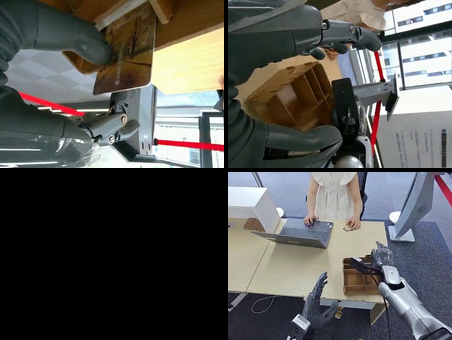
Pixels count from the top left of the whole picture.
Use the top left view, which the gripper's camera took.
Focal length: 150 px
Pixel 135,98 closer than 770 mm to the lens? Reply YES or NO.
NO.
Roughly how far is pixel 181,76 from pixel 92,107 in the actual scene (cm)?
Approx. 348.8 cm.
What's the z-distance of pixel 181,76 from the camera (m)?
Approx. 0.413 m.
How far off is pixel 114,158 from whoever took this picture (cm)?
Approx. 278.1 cm.
